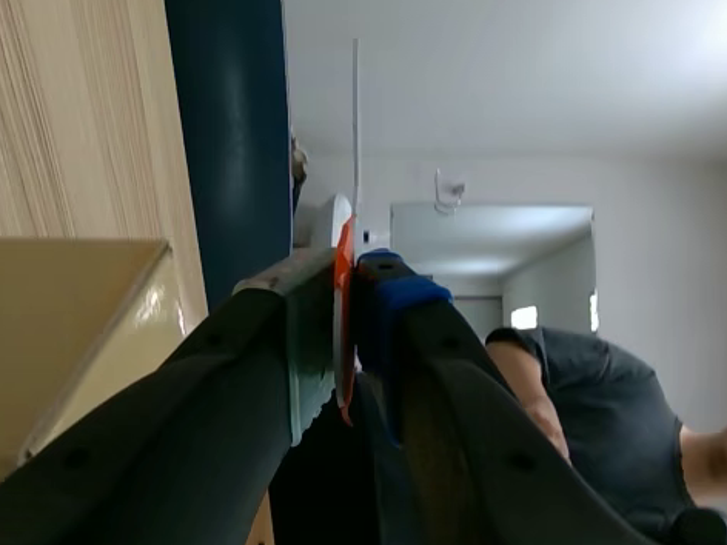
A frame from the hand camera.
The distance from the camera to the spot at pixel [99, 393] is 0.5 ft.
Straight-line distance, the person @ [646, 430] to the spot at pixel [556, 199]: 5.8 ft.
For the spot at pixel [556, 199] versus the person @ [646, 430], closer to the camera is the person @ [646, 430].
Of the two, the spot at pixel [156, 85] and the spot at pixel [536, 28], the farther is the spot at pixel [536, 28].
Of the spot at pixel [56, 285] and the spot at pixel [509, 277], the camera is farther from the spot at pixel [509, 277].
The depth of the spot at pixel [666, 239] is 8.5 ft.
